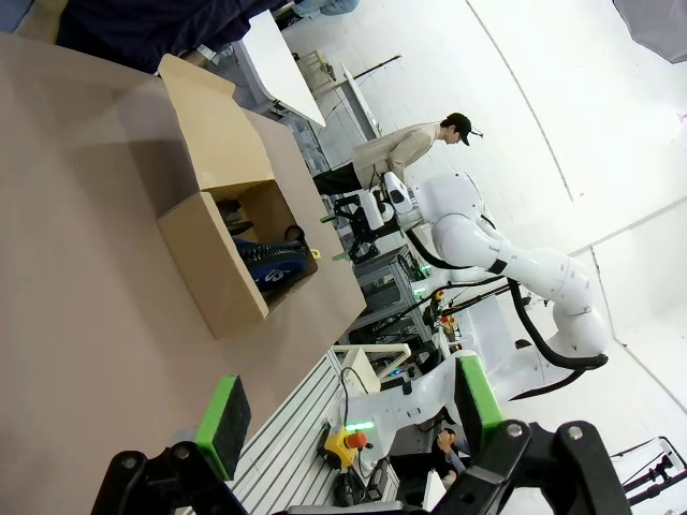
What is the distance between the camera and the spot at (337, 460)? Round it.
Answer: Maybe 0.87 meters.
Camera-to-box seen at (215, 267) range? Round it.
Answer: Approximately 0.48 meters.
depth check: the pouch seen at (274, 262) vs the spot at (27, 354), which is farther
Answer: Farther: the pouch seen at (274, 262)
Which one is less deep in the scene, the spot at (55, 309) or the spot at (240, 326)?
Answer: The spot at (55, 309), I think.
